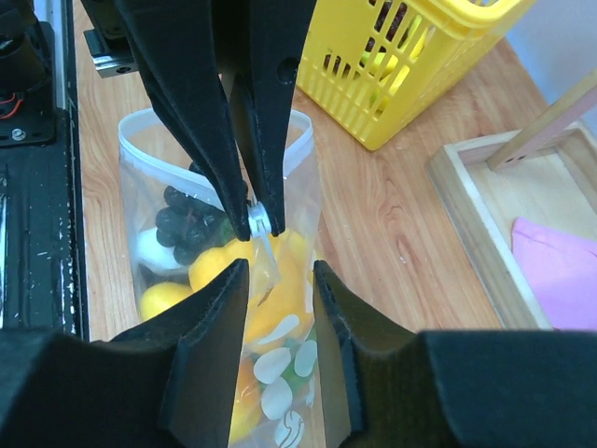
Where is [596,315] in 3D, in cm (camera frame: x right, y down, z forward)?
(36.7, 11.5, 43.8)

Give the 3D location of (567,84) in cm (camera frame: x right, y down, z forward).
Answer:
(43.7, -22.1, 57.7)

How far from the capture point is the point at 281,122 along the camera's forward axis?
0.13 meters

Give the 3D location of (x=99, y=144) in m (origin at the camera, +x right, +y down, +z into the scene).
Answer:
(-0.241, -0.095, 0.442)

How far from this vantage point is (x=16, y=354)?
0.03 metres

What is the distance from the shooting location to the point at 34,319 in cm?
35.4

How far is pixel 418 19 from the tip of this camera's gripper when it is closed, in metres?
0.27

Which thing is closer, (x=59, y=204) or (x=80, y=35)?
(x=59, y=204)

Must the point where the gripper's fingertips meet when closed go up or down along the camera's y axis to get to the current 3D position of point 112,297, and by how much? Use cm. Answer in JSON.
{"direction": "down", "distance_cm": 5.9}

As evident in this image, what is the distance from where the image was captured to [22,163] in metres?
0.41

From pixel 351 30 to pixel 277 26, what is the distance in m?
0.30

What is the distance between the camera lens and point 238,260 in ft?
0.47

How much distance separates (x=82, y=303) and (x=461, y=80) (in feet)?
2.02

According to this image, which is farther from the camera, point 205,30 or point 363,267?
point 363,267

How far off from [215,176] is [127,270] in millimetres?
294

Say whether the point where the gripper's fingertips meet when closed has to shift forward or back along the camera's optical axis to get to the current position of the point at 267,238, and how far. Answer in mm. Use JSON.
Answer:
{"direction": "forward", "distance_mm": 22}

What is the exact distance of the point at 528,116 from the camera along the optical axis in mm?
575

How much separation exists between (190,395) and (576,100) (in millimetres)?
475

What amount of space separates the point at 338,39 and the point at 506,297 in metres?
0.34

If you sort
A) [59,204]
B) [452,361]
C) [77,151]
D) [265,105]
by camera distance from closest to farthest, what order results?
[452,361] → [265,105] → [59,204] → [77,151]

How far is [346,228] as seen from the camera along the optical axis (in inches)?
17.60

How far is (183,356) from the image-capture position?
6.4 cm

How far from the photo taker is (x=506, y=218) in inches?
18.97

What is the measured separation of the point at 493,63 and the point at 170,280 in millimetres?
639

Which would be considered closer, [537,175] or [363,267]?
[363,267]

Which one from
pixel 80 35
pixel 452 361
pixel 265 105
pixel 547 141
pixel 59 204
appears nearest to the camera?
pixel 452 361

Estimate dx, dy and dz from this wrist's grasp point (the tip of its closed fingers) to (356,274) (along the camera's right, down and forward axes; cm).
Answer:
(7.8, 4.3, 27.6)
